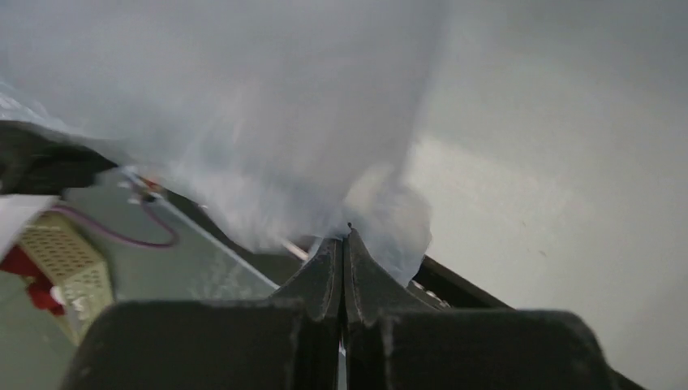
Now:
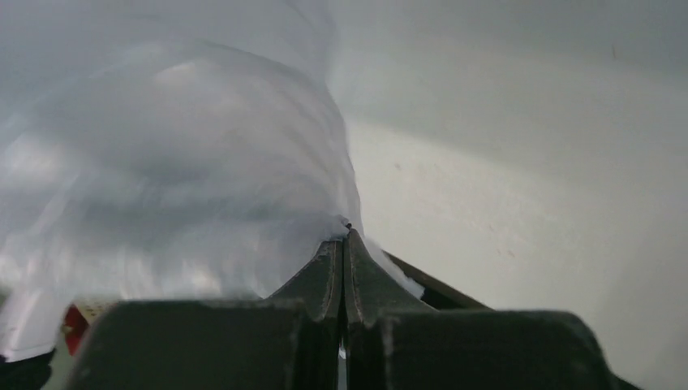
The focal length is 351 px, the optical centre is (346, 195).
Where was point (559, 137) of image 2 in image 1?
[630, 131]
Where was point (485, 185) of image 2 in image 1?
[524, 177]
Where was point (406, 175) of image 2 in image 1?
[427, 155]
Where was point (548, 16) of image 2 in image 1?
out of view
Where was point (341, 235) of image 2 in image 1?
on the gripper
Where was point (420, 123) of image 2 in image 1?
[453, 95]
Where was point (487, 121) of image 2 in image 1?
[540, 101]
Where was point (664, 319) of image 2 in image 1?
out of view
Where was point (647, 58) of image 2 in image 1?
out of view
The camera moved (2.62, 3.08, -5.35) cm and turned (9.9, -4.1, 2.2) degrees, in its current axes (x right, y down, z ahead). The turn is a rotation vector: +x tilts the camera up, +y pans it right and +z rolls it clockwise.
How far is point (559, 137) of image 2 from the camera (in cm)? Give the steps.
Match in image 1: (630, 131)
Lens distortion: small
Corrected for the turn = (630, 131) rotated by (-9.9, 4.1, -2.2) degrees = (666, 179)
Disparity in x = 666 - 559 = 107 px
Pixels from centre = 666 - 346 = 320 px
Depth = (focal length · move right - pixels from centre · move ahead) / disparity = (351 · 2.62 - 320 · (-5.35)) / 107 = (919.62 - (-1712)) / 107 = 2631.62 / 107 = 24.6 cm
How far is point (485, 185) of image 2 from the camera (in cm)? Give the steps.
Match in image 1: (524, 177)
Lens distortion: small
Corrected for the turn = (524, 177) rotated by (-9.9, 4.1, -2.2) degrees = (558, 231)
Disparity in x = 558 - 485 = 73 px
Pixels from centre = 558 - 346 = 212 px
Depth = (focal length · move right - pixels from centre · move ahead) / disparity = (351 · 2.62 - 212 · (-5.35)) / 73 = (919.62 - (-1134.2)) / 73 = 2053.82 / 73 = 28.1 cm
